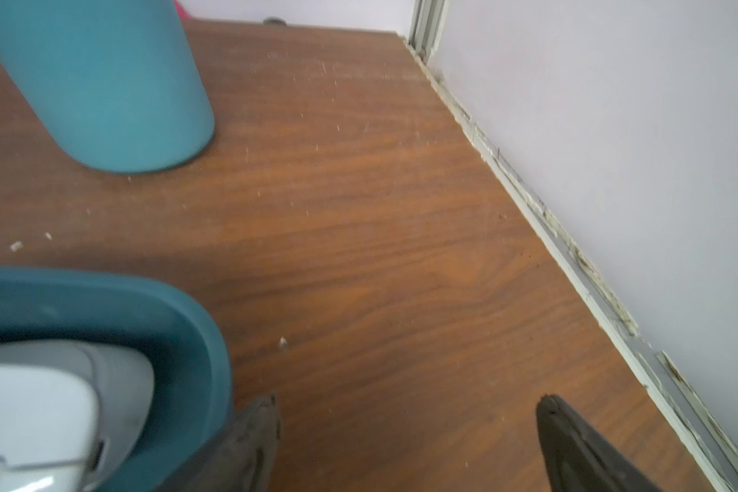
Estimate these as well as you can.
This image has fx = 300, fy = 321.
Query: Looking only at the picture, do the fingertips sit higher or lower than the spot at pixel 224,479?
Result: higher
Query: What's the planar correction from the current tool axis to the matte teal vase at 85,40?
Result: 16.4 cm left / 10.5 cm up
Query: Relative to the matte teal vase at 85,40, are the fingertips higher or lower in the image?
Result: lower
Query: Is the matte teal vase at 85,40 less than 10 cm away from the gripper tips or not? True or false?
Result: false
